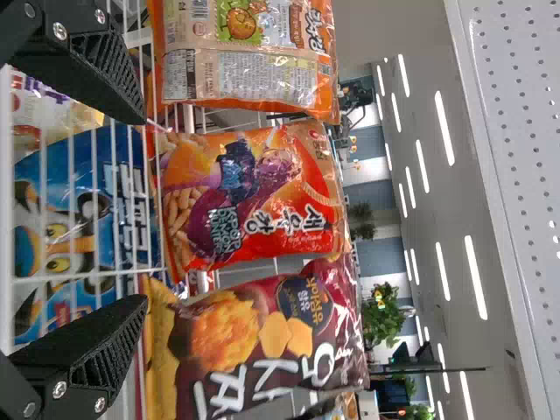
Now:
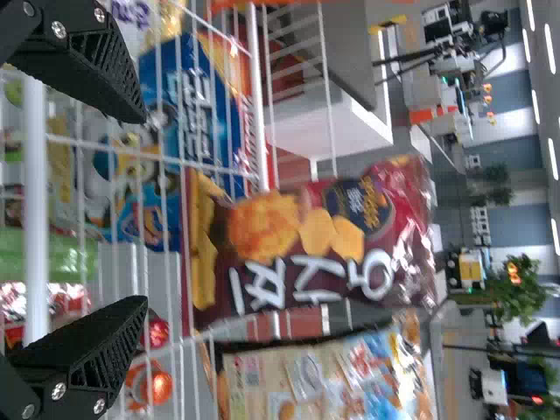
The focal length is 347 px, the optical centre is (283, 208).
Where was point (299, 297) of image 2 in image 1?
[257, 397]
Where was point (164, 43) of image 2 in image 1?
[99, 129]
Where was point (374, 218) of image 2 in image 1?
[319, 314]
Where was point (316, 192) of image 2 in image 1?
[271, 296]
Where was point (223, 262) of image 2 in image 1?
[186, 376]
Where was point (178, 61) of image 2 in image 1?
[117, 152]
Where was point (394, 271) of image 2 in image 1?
[335, 359]
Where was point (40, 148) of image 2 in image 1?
[7, 296]
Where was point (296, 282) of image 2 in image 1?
[257, 384]
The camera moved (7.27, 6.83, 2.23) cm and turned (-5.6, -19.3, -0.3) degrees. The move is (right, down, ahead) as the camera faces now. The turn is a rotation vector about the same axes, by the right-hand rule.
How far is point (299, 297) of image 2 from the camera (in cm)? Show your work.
Match in image 1: (257, 397)
Lens distortion: small
With the camera's turn undone = (257, 397) rotated by (5.6, 19.3, 0.3) degrees = (374, 360)
Parallax in x = 374 − 299 = 75 px
Pixels from centre = 374 − 283 = 91 px
Depth = (focal length × move right − pixels from centre × move ahead) / parallax = (347 × 7.27 − 91 × 2.23) / 75 = (2522.69 − 202.93) / 75 = 2319.76 / 75 = 30.9 cm
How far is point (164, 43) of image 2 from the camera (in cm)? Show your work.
Match in image 1: (99, 129)
Lens distortion: small
With the camera's turn undone = (99, 129) rotated by (5.6, 19.3, 0.3) degrees = (228, 102)
Parallax in x = 228 − 164 = 64 px
Pixels from centre = 228 − 283 = -55 px
Depth = (focal length × move right − pixels from centre × move ahead) / parallax = (347 × 7.27 − (-55) × 2.23) / 64 = (2522.69 − (-122.65)) / 64 = 2645.34 / 64 = 41.3 cm
